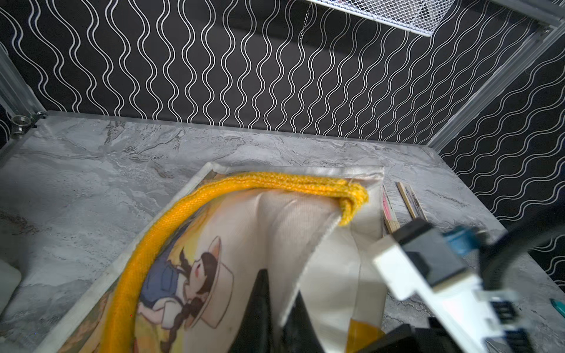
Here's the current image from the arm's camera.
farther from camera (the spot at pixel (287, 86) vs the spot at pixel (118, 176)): spot at pixel (287, 86)
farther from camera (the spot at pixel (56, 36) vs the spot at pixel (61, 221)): spot at pixel (56, 36)
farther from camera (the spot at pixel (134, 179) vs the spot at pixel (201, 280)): spot at pixel (134, 179)
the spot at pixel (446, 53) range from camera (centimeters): 51.4
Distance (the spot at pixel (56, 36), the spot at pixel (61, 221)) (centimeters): 31.9
